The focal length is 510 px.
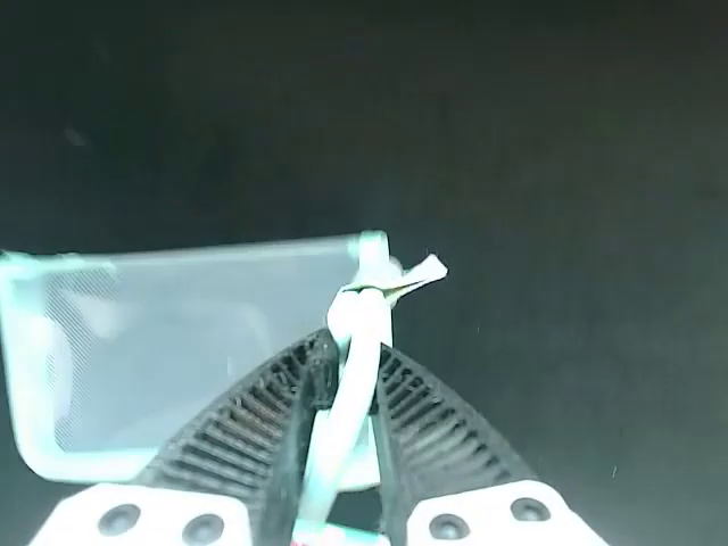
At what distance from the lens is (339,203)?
0.306m

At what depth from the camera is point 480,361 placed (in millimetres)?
295

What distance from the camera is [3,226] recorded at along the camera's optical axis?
31.1 cm

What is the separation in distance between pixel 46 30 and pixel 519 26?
293 millimetres

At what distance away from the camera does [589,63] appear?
296mm

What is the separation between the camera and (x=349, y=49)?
1.030 feet

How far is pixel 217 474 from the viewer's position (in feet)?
0.311

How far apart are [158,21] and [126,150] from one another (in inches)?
3.33

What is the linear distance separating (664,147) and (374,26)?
184mm

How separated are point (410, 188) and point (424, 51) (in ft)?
0.274

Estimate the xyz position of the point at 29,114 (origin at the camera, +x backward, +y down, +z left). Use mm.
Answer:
(-318, -98, 216)

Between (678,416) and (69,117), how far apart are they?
15.85 inches

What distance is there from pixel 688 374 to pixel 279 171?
10.44 inches

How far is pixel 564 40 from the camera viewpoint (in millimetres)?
298

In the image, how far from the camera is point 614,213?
0.960ft

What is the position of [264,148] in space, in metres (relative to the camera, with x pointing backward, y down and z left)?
(-0.312, -0.076, 0.069)

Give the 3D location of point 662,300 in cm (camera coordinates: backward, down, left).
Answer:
(-29.4, 1.6, -16.3)

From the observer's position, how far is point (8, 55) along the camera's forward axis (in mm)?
321
